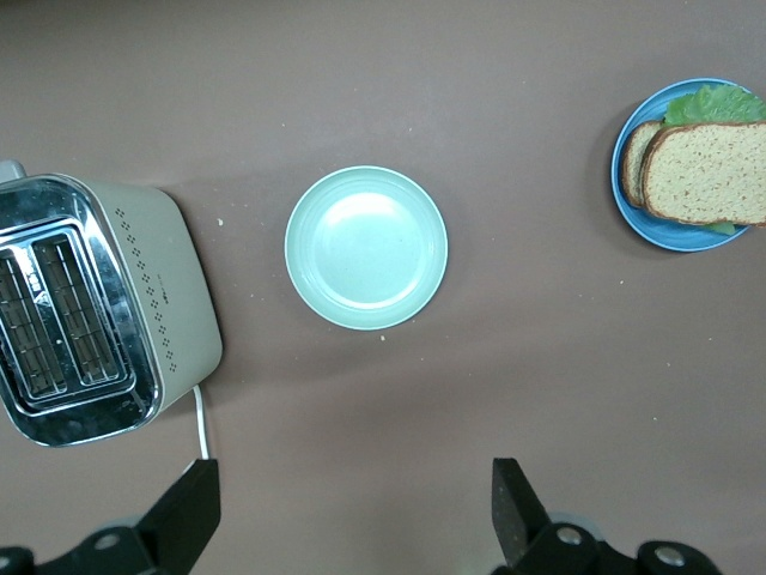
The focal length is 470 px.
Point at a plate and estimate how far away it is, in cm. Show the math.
Position in the image: (365, 238)
Endpoints: (366, 165), (366, 328)
Size in the image = 328 - 165 = 163 px
Physical size ≈ 20.0 cm
Depth = focal length × physical size / size in the image = 470 × 20.0 / 163 = 57.7 cm
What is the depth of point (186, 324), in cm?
50.9
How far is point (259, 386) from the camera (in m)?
0.62
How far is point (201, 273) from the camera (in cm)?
57.9
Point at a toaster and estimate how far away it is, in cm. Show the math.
Position in the image: (110, 334)
Endpoints: (111, 183), (111, 435)
Size in the image = 435 - 183 = 252 px
Physical size ≈ 24.3 cm
Depth = focal length × physical size / size in the image = 470 × 24.3 / 252 = 45.3 cm
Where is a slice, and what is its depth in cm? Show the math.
Position in the image: (703, 174)
Endpoints: (703, 123), (703, 223)
Size in the image = 223 - 123 = 100 px
Physical size ≈ 10.9 cm
Depth = focal length × physical size / size in the image = 470 × 10.9 / 100 = 51.2 cm
